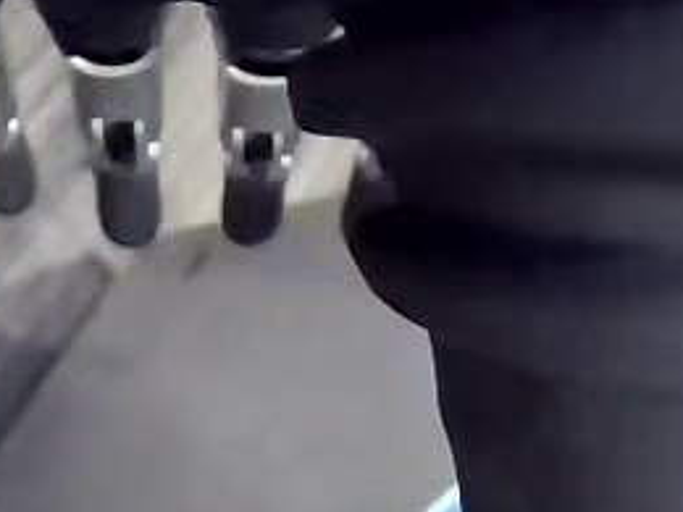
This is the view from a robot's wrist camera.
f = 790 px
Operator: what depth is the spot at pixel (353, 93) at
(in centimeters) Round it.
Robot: 7 cm
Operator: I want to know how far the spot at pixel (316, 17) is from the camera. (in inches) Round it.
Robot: 5 in
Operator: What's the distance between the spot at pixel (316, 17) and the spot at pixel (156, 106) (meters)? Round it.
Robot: 0.06 m
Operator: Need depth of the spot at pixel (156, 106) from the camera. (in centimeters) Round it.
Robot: 17 cm
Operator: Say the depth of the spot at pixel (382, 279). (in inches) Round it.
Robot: 3 in
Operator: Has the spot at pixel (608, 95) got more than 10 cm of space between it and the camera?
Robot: No
